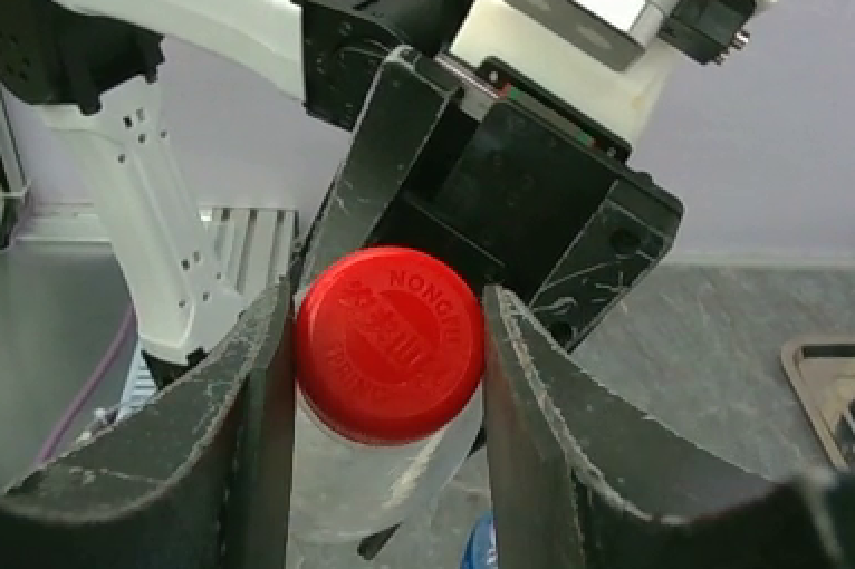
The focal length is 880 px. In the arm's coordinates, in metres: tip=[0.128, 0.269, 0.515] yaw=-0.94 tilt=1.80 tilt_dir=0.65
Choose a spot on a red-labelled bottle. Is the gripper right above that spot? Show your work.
Red-labelled bottle: at (391, 322)
Where the gripper would land: (393, 313)
Gap right in the image ≈ 0.000 m
Gap up in the image ≈ -0.011 m
Image right, in the arm's axes = (cos(yaw), sin(yaw)) = (cos(-0.94), sin(-0.94)) = (0.590, -0.808)
Image up, in the arm's axes = (-sin(yaw), cos(yaw)) = (0.808, 0.590)
Move = gap right · image right + gap up · image up = 0.000 · (0.590, -0.808) + (-0.011) · (0.808, 0.590) = (-0.009, -0.006) m
New position = tip + move = (0.128, 0.269) + (-0.009, -0.006) = (0.119, 0.263) m
Distance to move = √((-0.009)² + (-0.006)²) = 0.011 m
Lined up (within 0.02 m)? 0.011 < 0.02, so yes
